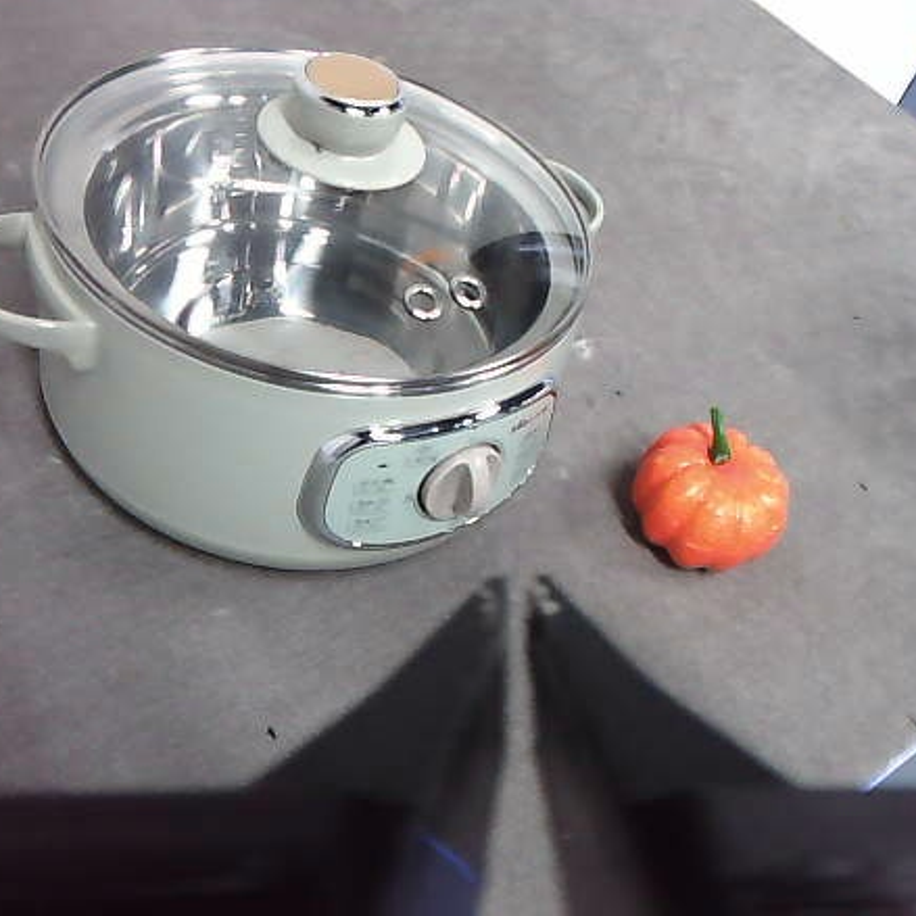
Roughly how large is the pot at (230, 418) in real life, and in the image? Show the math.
Real size ≈ 23.4 cm
Opposite edges: (32, 172), (546, 442)
Size in pixels = √((546 - 32)² + (442 - 172)²) = 581 px
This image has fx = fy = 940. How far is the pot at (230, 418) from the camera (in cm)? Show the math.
Distance from the camera = focal length · real size / size in pixels = 940 · 23.4 / 581 = 37.9 cm
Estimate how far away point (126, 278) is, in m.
0.441
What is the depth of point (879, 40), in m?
1.592
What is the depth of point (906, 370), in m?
0.702
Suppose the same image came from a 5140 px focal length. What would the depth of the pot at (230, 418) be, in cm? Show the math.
Distance from the camera = focal length · real size / size in pixels = 5140 · 23.4 / 581 = 207.0 cm
